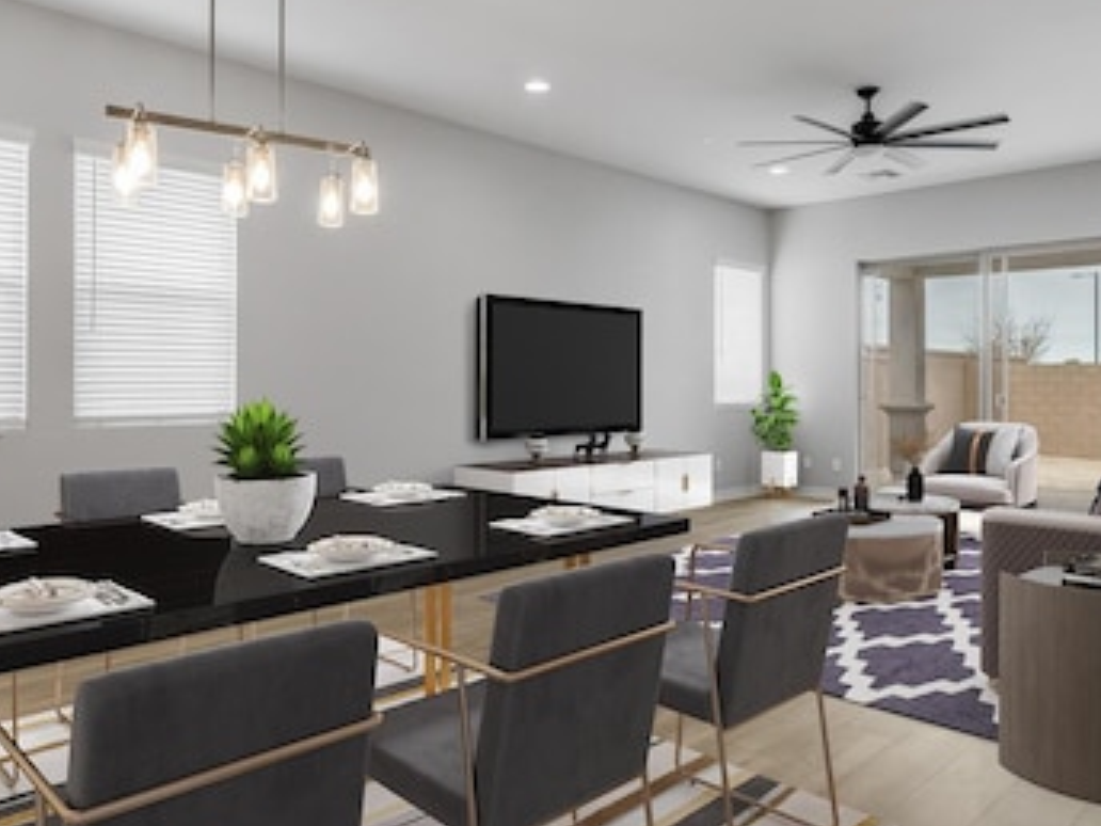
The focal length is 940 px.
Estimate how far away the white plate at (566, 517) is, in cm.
275.6
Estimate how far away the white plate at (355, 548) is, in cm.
218.9
